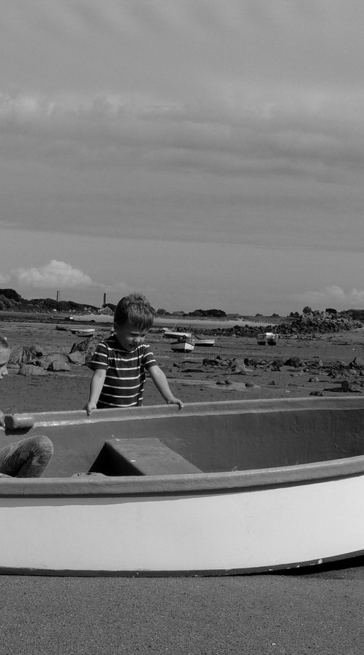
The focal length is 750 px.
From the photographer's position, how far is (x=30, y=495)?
4.28 meters

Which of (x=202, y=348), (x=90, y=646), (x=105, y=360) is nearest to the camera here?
(x=90, y=646)

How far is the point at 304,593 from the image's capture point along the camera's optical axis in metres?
4.41

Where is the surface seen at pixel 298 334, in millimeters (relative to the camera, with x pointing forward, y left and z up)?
(45577, -7116, -437)

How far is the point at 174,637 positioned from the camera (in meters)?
3.70

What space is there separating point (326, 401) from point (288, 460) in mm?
687

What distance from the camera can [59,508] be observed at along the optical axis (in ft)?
14.2

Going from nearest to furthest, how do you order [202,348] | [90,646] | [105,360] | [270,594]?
[90,646]
[270,594]
[105,360]
[202,348]

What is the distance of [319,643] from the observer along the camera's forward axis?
371 cm

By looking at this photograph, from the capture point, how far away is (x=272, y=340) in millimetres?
33804

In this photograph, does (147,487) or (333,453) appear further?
(333,453)

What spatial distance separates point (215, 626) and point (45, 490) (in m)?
1.22

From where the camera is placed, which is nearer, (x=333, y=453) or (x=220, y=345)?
(x=333, y=453)

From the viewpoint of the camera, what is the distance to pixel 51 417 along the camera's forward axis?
614 centimetres

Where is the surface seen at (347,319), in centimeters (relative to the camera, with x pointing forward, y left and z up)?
(6278, -1395, 66)

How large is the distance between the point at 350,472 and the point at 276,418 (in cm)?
228

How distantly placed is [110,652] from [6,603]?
75 cm

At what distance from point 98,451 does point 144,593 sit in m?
2.16

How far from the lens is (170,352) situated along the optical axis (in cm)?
2652

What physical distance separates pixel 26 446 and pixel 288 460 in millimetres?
2919

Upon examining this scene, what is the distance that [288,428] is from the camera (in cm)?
713

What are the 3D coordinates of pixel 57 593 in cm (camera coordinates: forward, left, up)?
(416, 69, -148)

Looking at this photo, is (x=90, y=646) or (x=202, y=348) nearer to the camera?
(x=90, y=646)
